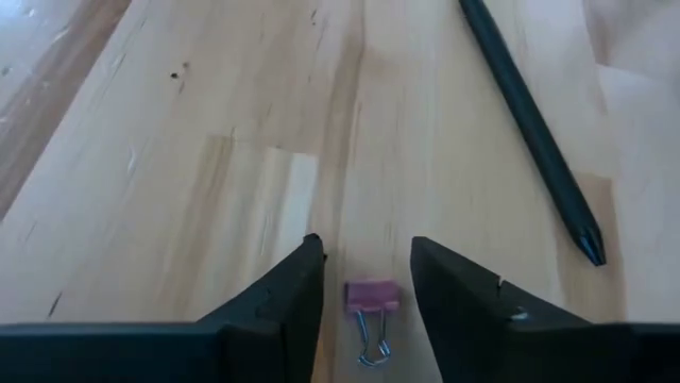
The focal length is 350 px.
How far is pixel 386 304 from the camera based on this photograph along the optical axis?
0.11m

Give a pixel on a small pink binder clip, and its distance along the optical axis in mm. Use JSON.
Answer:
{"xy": [371, 298], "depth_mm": 109}

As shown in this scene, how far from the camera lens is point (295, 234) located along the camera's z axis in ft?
0.38

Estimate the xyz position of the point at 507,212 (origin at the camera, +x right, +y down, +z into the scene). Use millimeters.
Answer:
(64, 7, 134)

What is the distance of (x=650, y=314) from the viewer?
5.03 inches

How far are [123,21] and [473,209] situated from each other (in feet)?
0.51

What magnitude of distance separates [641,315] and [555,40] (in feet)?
0.45

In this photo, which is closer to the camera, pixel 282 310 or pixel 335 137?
pixel 282 310

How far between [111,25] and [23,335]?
14.1 cm

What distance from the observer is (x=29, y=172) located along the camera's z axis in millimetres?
106

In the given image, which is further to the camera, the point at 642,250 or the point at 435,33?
the point at 435,33

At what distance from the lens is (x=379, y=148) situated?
134mm

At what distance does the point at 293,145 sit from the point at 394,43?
73 millimetres

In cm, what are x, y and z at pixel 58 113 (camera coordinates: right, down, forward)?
(-9.6, -2.8, 11.6)

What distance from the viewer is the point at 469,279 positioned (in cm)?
7.6

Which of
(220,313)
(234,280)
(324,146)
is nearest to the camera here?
(220,313)

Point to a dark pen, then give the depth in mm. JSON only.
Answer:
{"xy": [531, 132], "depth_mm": 145}

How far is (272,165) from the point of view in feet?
0.40

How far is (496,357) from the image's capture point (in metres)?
0.06
